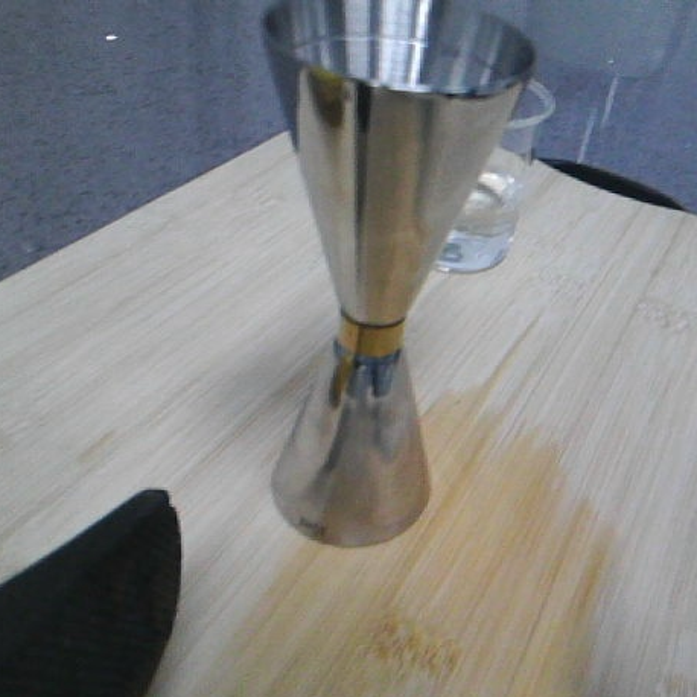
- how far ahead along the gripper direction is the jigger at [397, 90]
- Estimated 0.7 in.
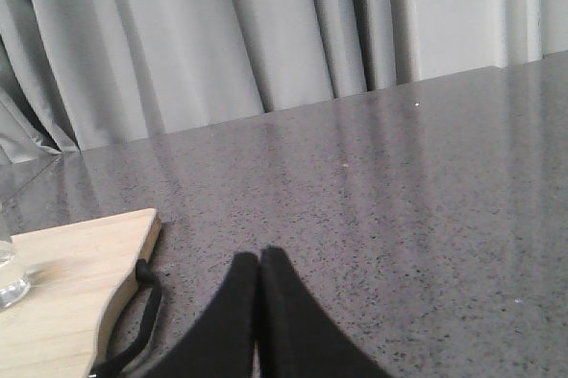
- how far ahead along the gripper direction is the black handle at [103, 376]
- Estimated 3.3 in.
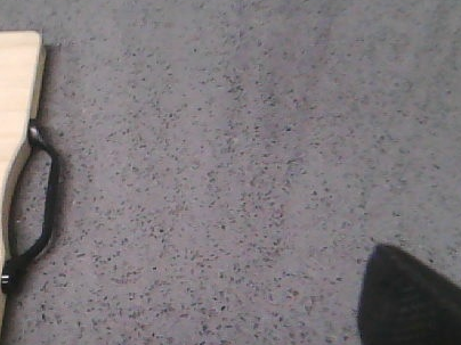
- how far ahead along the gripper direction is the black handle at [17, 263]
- Estimated 6.0 in.
